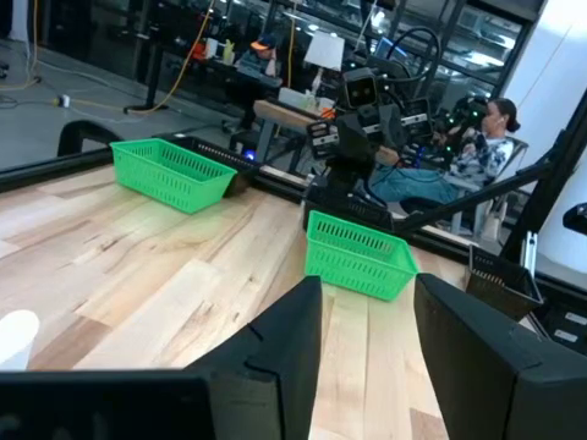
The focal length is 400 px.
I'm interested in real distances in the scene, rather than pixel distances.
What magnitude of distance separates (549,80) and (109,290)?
4.84 metres

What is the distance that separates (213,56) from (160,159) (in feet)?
10.69

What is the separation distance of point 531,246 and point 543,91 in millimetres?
4189

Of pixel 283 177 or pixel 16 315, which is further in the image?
pixel 283 177

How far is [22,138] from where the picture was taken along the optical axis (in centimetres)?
277.0

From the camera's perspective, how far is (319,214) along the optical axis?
60.7cm

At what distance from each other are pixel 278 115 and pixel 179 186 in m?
1.52

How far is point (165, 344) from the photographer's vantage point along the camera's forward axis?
0.34m

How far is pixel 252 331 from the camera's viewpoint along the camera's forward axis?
0.239 feet

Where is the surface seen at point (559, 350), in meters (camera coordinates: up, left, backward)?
(-0.021, -0.043, -0.060)

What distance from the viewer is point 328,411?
326 mm

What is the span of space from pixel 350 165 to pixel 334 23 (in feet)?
12.08

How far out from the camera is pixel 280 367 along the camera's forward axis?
0.200 feet

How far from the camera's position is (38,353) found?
300mm

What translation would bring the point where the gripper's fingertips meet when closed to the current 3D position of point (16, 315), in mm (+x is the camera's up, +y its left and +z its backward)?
(-31, 167, -115)

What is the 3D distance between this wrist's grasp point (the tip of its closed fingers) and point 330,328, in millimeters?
344

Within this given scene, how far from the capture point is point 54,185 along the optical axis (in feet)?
1.78

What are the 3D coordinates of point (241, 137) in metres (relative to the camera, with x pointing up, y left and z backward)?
(0.617, 0.379, -3.018)

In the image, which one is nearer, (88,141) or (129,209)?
(129,209)

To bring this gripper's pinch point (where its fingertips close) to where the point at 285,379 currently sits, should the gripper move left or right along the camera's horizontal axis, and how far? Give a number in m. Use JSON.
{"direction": "left", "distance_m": 0.022}

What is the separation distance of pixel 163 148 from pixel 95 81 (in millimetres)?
4184

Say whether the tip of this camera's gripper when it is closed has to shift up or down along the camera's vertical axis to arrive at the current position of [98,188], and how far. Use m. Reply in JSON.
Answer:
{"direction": "up", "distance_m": 0.063}

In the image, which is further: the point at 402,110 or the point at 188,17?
the point at 188,17

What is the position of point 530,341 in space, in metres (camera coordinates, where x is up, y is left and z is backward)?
(-0.021, -0.040, -0.063)

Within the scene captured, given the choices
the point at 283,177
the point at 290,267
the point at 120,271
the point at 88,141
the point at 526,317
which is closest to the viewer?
the point at 120,271

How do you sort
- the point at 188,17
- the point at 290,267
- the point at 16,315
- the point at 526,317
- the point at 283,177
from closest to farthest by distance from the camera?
the point at 16,315
the point at 290,267
the point at 526,317
the point at 283,177
the point at 188,17

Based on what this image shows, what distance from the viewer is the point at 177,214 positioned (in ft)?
1.90
